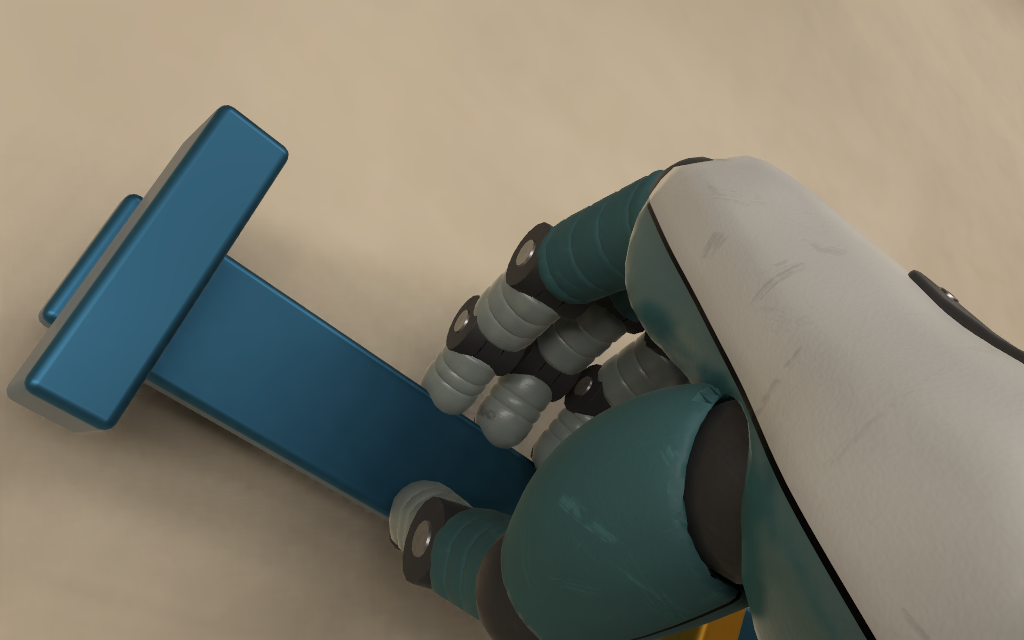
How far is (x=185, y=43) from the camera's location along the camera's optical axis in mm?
221

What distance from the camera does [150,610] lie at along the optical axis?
17.2 cm

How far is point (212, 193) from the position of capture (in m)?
0.148

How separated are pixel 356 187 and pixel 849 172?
0.956 feet

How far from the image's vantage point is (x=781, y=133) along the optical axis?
0.402 m

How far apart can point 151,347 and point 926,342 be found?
11.4cm

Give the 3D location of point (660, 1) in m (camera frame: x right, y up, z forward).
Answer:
(0.065, 0.140, 0.375)

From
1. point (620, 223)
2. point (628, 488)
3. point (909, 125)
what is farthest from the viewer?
point (909, 125)

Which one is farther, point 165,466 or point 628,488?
point 165,466

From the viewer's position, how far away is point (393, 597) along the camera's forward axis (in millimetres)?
204

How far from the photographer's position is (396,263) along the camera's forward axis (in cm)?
23.9

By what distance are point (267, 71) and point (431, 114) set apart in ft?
0.175

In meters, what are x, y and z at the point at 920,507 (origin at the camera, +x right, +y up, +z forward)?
(0.036, -0.016, 0.074)

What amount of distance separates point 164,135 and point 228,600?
0.365 ft

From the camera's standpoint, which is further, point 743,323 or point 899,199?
point 899,199

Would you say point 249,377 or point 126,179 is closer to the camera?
point 249,377

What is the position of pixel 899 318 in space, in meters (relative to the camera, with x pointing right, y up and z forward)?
(0.043, 0.000, 0.094)

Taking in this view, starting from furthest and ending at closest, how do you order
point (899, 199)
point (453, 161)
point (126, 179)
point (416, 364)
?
point (899, 199), point (453, 161), point (416, 364), point (126, 179)

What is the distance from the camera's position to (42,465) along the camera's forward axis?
0.169m

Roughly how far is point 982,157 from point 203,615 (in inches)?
22.06

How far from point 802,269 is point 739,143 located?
288 millimetres

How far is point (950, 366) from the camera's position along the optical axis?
84 millimetres

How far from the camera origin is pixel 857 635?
0.239ft
